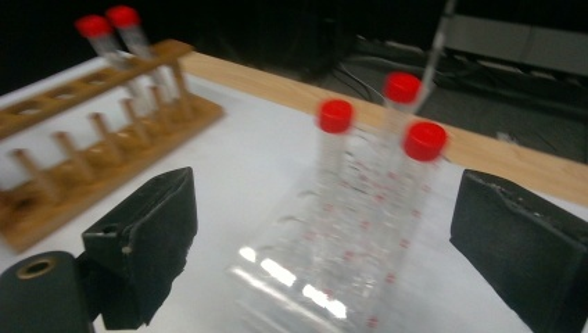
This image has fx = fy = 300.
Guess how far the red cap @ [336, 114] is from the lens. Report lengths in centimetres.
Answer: roughly 16.1 centimetres
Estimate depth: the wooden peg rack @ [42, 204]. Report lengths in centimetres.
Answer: roughly 26.5 centimetres
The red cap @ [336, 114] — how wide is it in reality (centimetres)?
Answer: roughly 1.7 centimetres
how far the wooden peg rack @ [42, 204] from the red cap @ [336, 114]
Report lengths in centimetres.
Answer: roughly 27.3 centimetres
